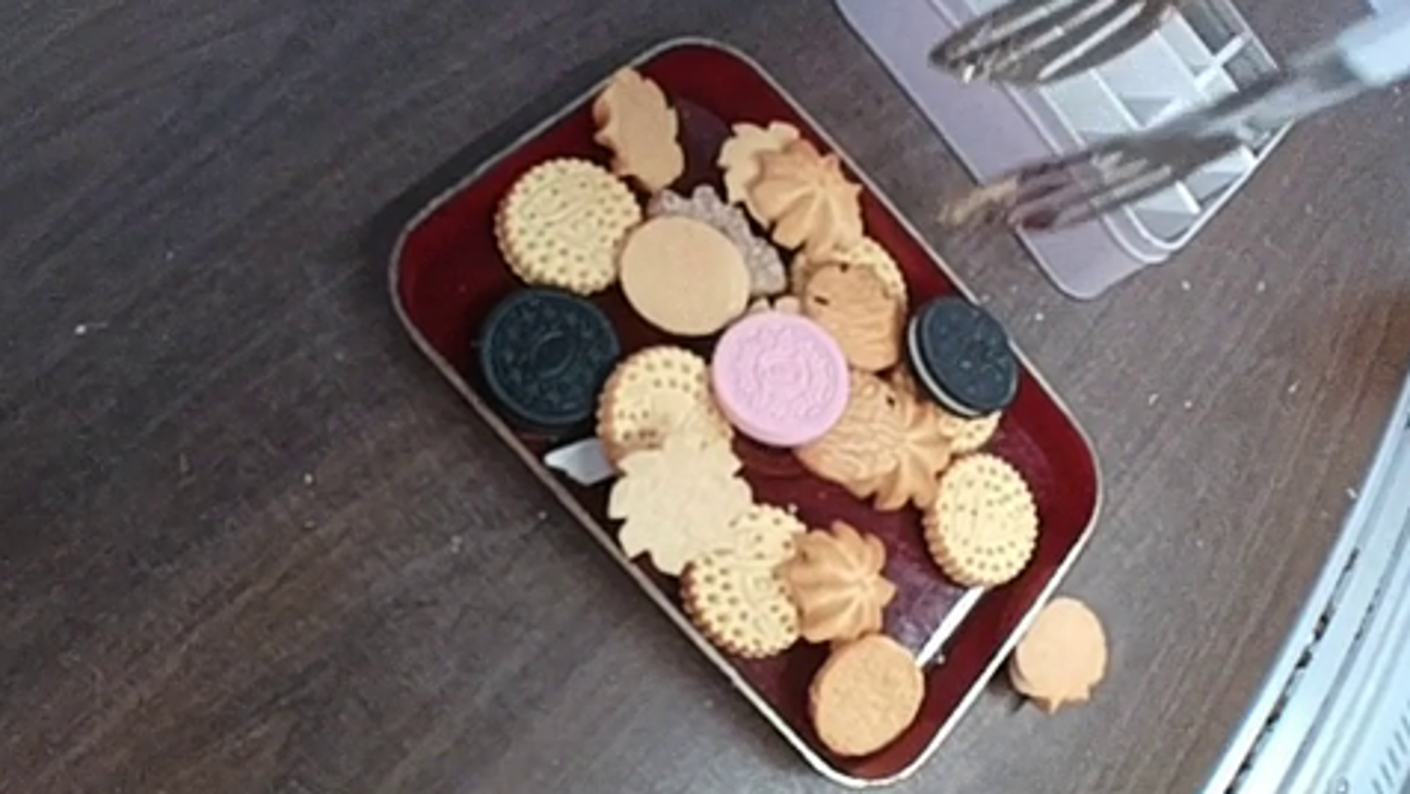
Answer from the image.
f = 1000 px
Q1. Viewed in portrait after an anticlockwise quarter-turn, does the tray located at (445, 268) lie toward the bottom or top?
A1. bottom

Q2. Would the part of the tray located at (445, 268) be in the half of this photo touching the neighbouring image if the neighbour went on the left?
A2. yes

